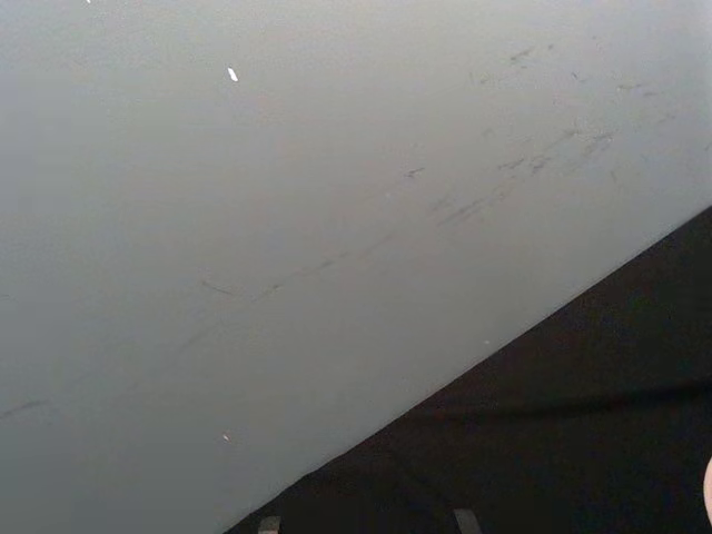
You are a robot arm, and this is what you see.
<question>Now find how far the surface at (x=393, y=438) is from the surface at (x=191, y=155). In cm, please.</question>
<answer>About 27.6 centimetres.</answer>
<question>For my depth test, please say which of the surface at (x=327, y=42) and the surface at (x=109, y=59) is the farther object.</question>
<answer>The surface at (x=327, y=42).</answer>
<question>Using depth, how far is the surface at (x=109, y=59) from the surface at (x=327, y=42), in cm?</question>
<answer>About 17.0 centimetres.</answer>
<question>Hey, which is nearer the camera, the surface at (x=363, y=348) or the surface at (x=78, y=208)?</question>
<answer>The surface at (x=78, y=208).</answer>
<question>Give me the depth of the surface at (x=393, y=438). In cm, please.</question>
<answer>About 35.1 centimetres.</answer>
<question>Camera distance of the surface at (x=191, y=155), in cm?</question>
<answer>About 34.4 centimetres.</answer>
